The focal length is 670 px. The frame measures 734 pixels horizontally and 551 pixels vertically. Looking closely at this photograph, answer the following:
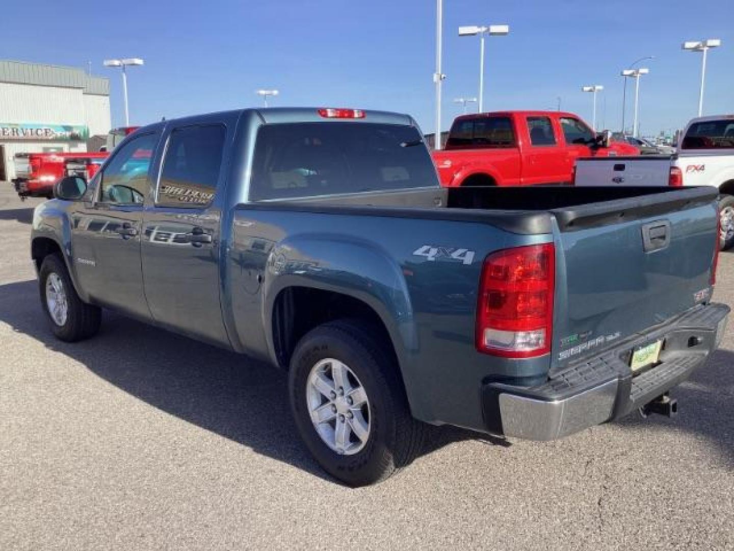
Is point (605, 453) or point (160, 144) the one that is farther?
point (160, 144)

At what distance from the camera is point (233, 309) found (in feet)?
12.6

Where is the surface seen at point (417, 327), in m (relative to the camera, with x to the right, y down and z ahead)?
(0.21, 0.22, 2.83)

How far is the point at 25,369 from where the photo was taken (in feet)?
17.3

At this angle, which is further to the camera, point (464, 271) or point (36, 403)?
point (36, 403)

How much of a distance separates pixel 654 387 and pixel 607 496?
57 cm

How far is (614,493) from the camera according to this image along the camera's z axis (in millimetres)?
3195

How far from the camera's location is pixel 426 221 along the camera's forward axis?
2783mm

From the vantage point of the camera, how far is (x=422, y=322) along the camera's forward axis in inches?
111

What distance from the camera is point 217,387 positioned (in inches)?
188

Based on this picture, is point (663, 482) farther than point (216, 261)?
No

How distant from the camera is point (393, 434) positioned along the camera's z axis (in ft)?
10.1

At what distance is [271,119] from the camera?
13.2 feet

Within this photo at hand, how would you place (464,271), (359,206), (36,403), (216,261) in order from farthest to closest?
(36,403), (216,261), (359,206), (464,271)

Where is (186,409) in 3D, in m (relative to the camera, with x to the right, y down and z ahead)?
(-1.18, 0.88, 4.38)

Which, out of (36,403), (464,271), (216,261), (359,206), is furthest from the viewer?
(36,403)

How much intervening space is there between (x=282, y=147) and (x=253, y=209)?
56 centimetres

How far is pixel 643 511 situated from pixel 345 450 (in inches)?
55.4

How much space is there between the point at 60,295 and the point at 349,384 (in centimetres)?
367

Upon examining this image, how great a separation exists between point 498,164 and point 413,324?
875cm

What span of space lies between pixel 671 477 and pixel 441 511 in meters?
1.19

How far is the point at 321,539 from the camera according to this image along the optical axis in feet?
9.54

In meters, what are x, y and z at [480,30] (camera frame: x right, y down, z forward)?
(4.88, -10.48, 28.73)
